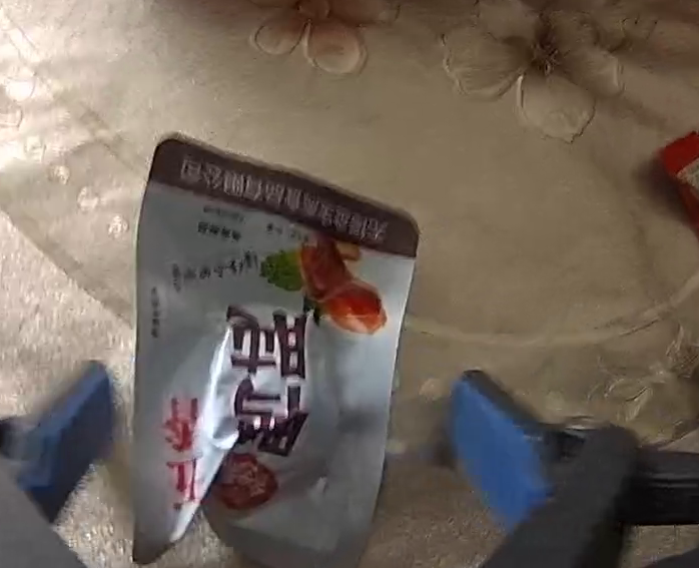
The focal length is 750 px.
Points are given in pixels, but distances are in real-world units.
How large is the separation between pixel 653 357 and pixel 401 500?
7.6 cm

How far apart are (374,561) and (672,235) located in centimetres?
11.8

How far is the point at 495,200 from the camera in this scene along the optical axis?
0.187 metres

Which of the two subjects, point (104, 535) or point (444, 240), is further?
point (444, 240)

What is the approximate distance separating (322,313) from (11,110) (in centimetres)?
9.8

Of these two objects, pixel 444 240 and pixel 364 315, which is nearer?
pixel 364 315

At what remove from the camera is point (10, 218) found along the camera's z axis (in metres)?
0.165

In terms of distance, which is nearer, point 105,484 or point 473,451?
point 473,451

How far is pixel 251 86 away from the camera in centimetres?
18.6

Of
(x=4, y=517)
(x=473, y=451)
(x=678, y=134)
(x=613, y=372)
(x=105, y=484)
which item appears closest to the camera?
(x=4, y=517)

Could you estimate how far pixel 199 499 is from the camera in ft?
0.436

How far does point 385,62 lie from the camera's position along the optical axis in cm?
19.5

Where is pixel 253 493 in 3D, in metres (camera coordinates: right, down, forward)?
(-0.018, 0.040, 0.137)

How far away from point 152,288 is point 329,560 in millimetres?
65

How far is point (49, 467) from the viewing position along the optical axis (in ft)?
0.323

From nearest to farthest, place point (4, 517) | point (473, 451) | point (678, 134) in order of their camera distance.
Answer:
point (4, 517) → point (473, 451) → point (678, 134)

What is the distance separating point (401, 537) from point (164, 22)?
5.68 inches

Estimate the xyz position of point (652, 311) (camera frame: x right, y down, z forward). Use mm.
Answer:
(80, 8, 185)

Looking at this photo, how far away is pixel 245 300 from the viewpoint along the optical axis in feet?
0.476

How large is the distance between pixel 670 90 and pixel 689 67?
0.015 meters

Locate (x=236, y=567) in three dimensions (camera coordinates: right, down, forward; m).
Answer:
(-0.022, 0.059, 0.145)

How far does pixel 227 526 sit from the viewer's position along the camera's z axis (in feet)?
0.447

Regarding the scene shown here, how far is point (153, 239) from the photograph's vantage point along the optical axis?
0.464ft
